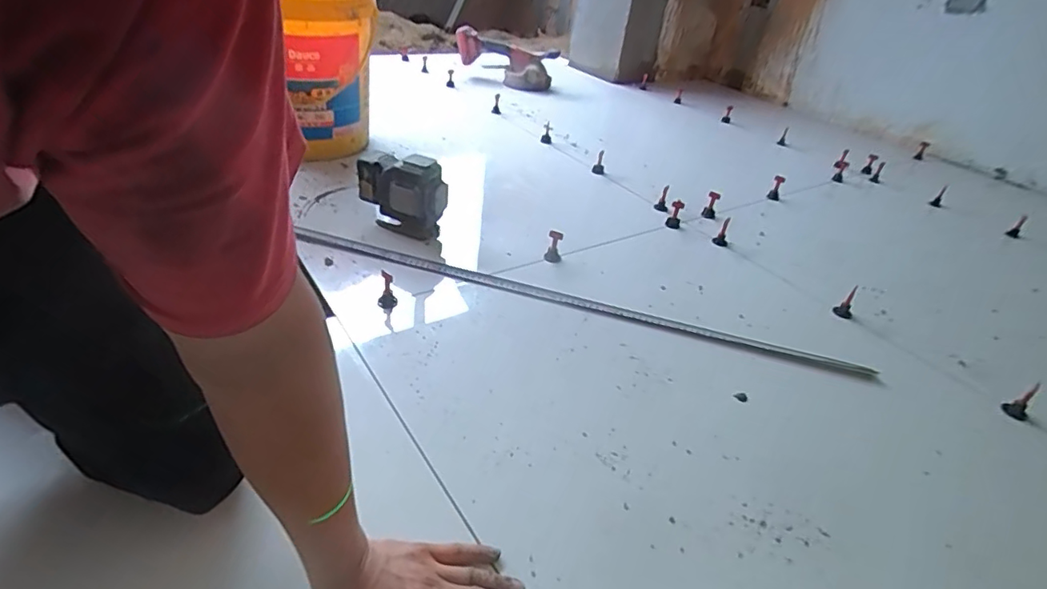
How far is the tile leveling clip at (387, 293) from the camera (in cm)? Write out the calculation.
Edges: (391, 274), (386, 312)
Real size ≈ 5.7 cm
Apparent size = √((391 − 386)² + (312 − 274)²) = 38 px
Focal length ≈ 540 px
Distance from the camera = focal length × real size / apparent size = 540 × 5.7 / 38 = 81.0 cm
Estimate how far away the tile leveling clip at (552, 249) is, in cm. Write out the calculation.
Edges: (558, 231), (551, 263)
Real size ≈ 6.0 cm
Apparent size = √((558 − 551)² + (263 − 231)²) = 33 px
Distance from the camera = focal length × real size / apparent size = 540 × 6.0 / 33 = 98.2 cm
